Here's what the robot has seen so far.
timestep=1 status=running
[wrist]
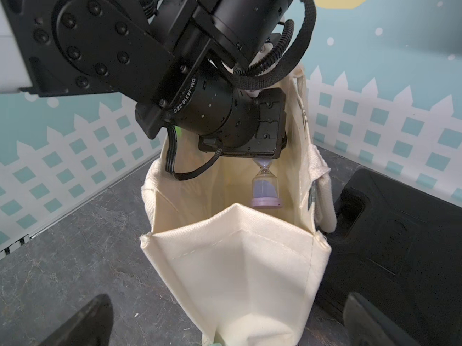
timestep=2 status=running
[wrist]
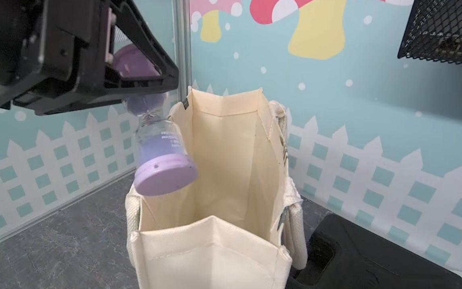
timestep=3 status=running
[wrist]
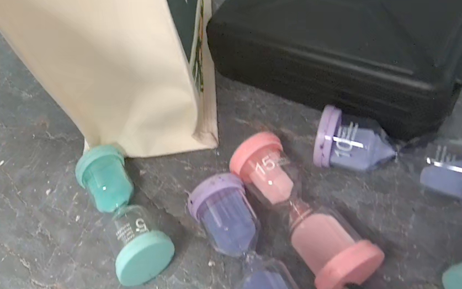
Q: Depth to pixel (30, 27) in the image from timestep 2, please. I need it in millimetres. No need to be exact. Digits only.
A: 117
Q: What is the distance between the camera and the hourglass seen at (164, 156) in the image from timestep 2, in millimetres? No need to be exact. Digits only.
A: 179
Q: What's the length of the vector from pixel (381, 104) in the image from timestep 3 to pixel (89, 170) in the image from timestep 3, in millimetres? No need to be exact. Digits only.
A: 228
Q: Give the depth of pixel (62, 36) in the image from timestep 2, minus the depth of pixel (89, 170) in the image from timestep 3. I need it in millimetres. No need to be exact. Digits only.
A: -186
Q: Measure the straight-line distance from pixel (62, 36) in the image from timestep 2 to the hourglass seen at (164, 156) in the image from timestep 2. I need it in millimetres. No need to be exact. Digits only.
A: 90
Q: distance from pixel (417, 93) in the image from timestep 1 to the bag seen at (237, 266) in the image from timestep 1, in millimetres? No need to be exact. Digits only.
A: 453
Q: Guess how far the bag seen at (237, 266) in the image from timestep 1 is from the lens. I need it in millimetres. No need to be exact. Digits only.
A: 201
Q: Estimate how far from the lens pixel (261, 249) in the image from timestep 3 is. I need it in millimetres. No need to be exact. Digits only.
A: 285
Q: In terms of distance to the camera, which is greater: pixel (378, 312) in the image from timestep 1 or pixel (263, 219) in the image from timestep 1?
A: pixel (263, 219) in the image from timestep 1
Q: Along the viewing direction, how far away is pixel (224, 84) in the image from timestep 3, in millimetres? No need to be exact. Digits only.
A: 377
